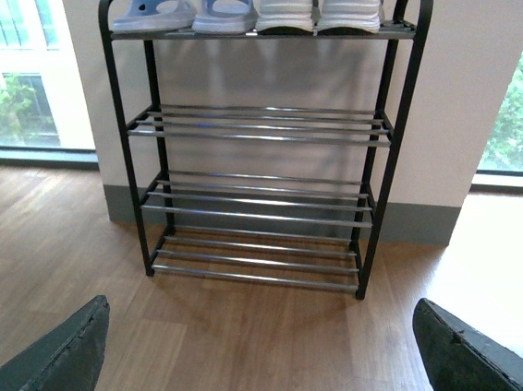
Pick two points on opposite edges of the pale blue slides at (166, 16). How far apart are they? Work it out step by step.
True size ~ 12.5 cm
Endpoints: (121, 16), (194, 16)
Apparent size = 194 - 121 = 73 px
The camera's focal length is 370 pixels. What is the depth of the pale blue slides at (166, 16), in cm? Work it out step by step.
Depth = focal length * true size / apparent size = 370 * 12.5 / 73 = 63.4 cm
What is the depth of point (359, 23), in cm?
52.9
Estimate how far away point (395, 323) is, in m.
0.792
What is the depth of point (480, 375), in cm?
7.6
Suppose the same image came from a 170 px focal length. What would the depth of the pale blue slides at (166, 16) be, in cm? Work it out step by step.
Depth = focal length * true size / apparent size = 170 * 12.5 / 73 = 29.1 cm
